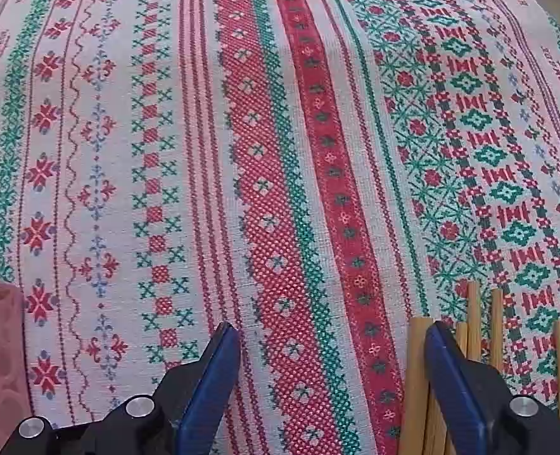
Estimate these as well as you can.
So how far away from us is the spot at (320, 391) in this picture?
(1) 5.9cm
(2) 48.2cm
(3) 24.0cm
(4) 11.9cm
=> 4
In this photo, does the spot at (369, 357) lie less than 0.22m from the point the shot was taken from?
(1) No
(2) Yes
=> 2
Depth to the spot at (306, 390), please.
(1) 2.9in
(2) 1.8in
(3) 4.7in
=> 3
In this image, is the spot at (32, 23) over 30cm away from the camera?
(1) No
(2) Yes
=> 1
